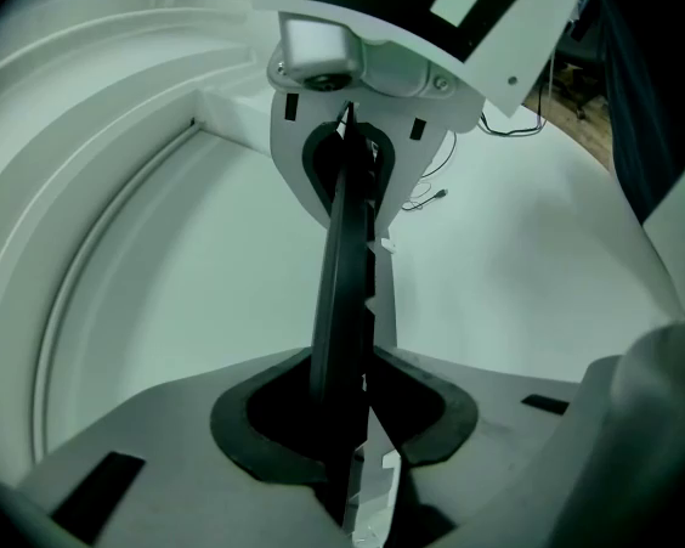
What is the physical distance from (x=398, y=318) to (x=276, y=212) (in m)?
0.600

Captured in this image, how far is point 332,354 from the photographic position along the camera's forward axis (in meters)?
0.075

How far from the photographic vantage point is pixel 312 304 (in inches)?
24.89

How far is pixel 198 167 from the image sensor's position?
58.6 centimetres

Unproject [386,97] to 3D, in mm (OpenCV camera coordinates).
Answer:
(21, -80, 62)

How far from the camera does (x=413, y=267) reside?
0.523 m

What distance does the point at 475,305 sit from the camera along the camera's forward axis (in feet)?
1.137

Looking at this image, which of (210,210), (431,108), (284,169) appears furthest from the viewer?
(210,210)

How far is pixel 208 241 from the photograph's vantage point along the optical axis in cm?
53.2

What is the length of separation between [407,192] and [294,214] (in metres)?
0.687

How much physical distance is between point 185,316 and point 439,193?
0.849 metres

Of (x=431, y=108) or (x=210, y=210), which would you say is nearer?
(x=431, y=108)

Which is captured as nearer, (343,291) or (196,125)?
(343,291)

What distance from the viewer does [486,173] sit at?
14.61 inches

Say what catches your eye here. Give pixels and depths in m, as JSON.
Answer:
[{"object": "keyboard", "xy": [346, 291], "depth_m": 0.069}]

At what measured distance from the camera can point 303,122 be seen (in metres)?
0.078

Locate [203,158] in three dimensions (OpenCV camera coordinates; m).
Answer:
(-0.626, -0.508, 0.608)

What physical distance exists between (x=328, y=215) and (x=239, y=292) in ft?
1.709
